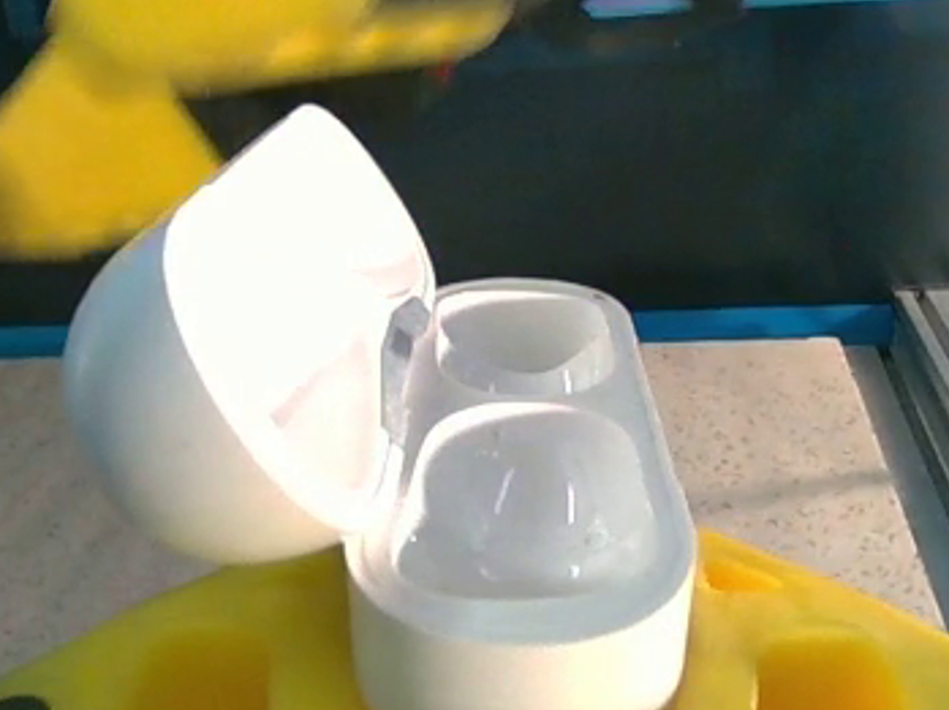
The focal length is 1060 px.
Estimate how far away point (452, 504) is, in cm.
6.6
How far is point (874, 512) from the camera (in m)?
0.49
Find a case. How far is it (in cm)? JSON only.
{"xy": [520, 602], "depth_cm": 5.8}
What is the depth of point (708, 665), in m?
0.07
